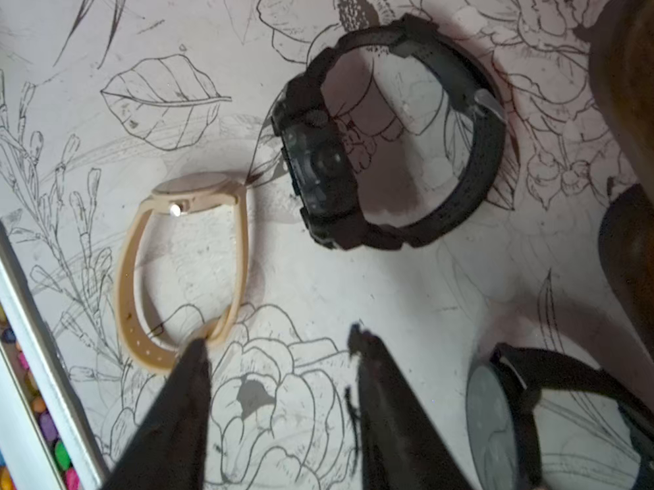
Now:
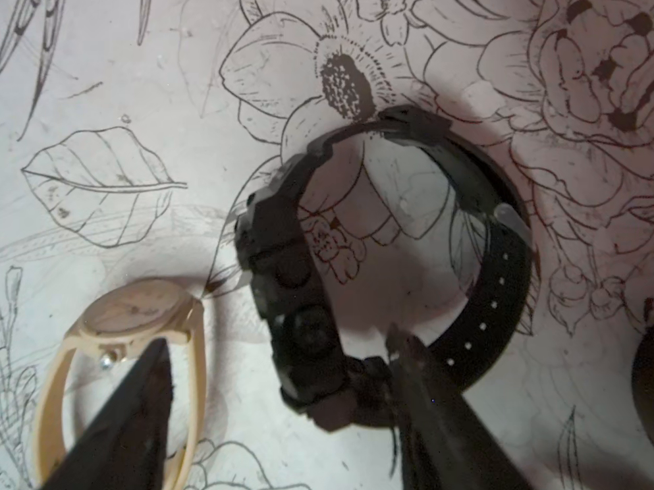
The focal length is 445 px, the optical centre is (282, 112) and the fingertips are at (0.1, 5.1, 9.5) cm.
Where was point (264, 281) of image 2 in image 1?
[294, 129]
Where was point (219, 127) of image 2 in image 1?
[257, 51]
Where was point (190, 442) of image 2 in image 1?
[234, 304]
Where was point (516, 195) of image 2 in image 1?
[496, 92]
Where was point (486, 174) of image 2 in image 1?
[469, 68]
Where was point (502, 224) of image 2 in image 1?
[481, 106]
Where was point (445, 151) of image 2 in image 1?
[436, 53]
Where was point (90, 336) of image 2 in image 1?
[161, 196]
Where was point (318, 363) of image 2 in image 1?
[335, 184]
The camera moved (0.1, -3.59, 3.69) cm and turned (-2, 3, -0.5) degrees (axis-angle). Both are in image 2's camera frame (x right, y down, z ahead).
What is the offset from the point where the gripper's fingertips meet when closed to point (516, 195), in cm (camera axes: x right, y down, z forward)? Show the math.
Match in image 1: (496, 92)
Lens distortion: small
Without the rotation = (496, 92) rotated by (2, -3, 0.5) degrees = (469, 79)
Shift in y = 79 - 195 = -116 px
Pixels from centre = 79 - 112 = -33 px
Depth = (focal length * move down - pixels from centre * move ahead) / shift = (445 * (-3.59) - (-33) * 3.69) / (-116) = (-1597.55 - (-121.77)) / (-116) = -1475.78 / (-116) = 12.7 cm
Right of the camera: about 6.6 cm
Down from the camera: about 2.2 cm
Offset = (right, down, depth) - fingertips = (6.6, 2.2, 12.7) - (0.1, 5.1, 9.5) = (6.5, -2.9, 3.2) cm
Is that point where the fingertips would close? no
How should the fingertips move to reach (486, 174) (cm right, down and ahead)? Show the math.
Match in image 1: (469, 68)
Lens distortion: small
Without the rotation = (469, 68) rotated by (2, -3, 0.5) degrees = (443, 55)
Shift in y = 55 - 174 = -119 px
Pixels from centre = 55 - 112 = -57 px
Depth = (focal length * move down - pixels from centre * move ahead) / shift = (445 * (-3.59) - (-57) * 3.69) / (-119) = (-1597.55 - (-210.33)) / (-119) = -1387.22 / (-119) = 11.7 cm
Right of the camera = (x - centre x) * depth / focal length = (486 - 282) * 11.7 / 445 = 5.4 cm
Down from the camera = (y - centre y) * depth / focal length = (174 - 112) * 11.7 / 445 = 1.6 cm
Offset = (right, down, depth) - fingertips = (5.4, 1.6, 11.7) - (0.1, 5.1, 9.5) = (5.3, -3.5, 2.2) cm
Is that point where the fingertips would close? no
